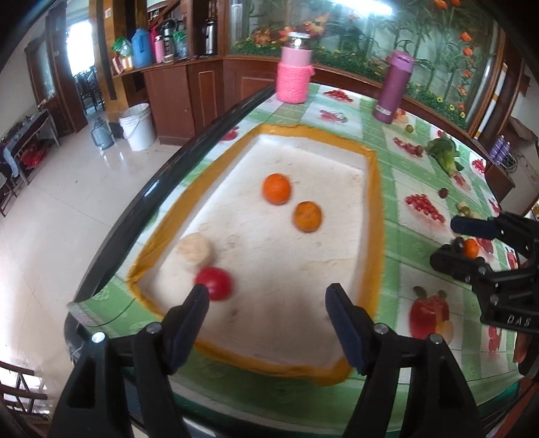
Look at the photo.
If fog creeps into the image from the bottom edge, which of the purple bottle seen at [391, 92] or the beige lumpy fruit seen at [195, 250] is swallowed first?
[A] the beige lumpy fruit [B] the purple bottle
Answer: A
Turning the photo upside down by flipping it top to bottom, on which side would the purple bottle seen at [391, 92] appear, left or right?
[A] right [B] left
Answer: A
If someone at the camera is told to take the leftmost of the two, which do they pick, the beige lumpy fruit seen at [195, 250] or the small orange seen at [307, 215]?
[A] the beige lumpy fruit [B] the small orange
Answer: A
